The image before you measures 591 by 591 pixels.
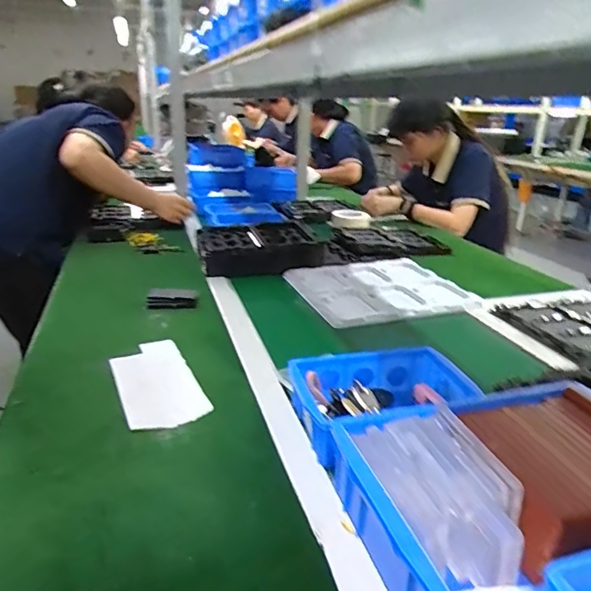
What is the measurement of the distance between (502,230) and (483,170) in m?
0.290

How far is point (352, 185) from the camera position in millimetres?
2381

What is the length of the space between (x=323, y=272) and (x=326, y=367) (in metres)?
0.546

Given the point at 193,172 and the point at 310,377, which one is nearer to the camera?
the point at 310,377

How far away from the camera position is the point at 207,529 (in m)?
0.442

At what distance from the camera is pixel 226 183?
193.8 centimetres

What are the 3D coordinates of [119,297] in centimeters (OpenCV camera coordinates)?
(-51.3, 0.5, 141.0)

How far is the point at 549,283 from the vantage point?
3.707 feet

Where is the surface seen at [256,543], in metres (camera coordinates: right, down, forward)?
(-0.034, 0.217, 0.423)

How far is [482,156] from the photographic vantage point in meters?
1.632

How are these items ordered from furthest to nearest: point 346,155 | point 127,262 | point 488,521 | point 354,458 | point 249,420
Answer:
point 346,155 > point 127,262 > point 249,420 > point 354,458 > point 488,521

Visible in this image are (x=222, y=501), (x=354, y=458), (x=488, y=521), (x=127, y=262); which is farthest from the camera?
(x=127, y=262)

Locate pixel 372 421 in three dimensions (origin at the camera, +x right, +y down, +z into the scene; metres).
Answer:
(0.072, 0.118, 0.451)

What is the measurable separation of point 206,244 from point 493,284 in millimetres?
687

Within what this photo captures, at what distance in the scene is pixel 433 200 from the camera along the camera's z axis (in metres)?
1.785

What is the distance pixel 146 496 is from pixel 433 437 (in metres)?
0.282

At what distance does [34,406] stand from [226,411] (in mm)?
229

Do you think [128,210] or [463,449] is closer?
[463,449]

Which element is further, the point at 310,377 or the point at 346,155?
the point at 346,155

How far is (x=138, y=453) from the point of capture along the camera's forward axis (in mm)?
526

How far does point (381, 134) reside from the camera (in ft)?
5.178

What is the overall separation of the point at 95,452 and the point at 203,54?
5.029ft

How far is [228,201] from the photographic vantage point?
5.323 ft
